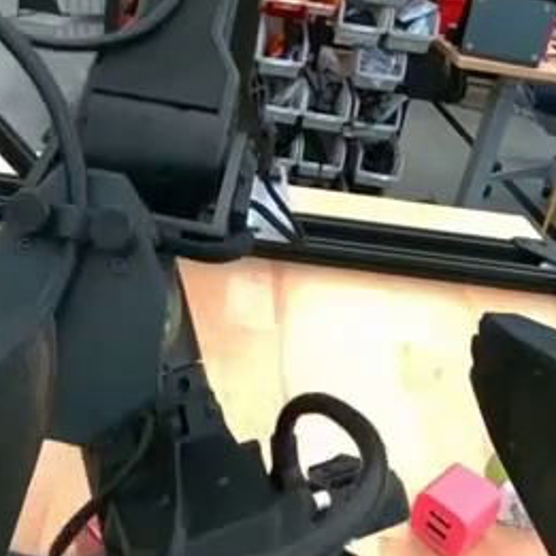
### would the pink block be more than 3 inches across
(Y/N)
N.

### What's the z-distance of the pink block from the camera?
Approximately 14.9 inches.

